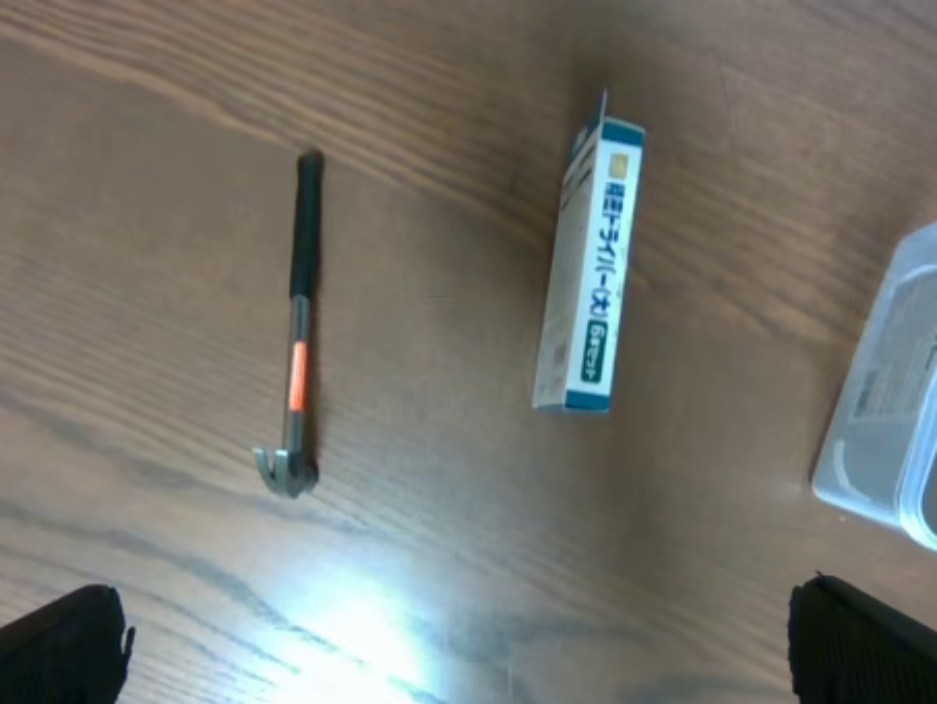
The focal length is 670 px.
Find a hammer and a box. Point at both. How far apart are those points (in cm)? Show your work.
Hammer: pixel (286, 473), depth ≈ 32.6 cm
Box: pixel (600, 189), depth ≈ 30.5 cm
Offset in the image plane ≈ 19.8 cm
Depth offset = 32.6 − 30.5 = 2.1 cm
Straight-line distance = √(offset in the image plane² + depth offset²) = √(19.8² + 2.1²) = 19.9 cm
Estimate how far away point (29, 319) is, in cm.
36.9
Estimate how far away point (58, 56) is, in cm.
38.1
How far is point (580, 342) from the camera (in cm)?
29.9
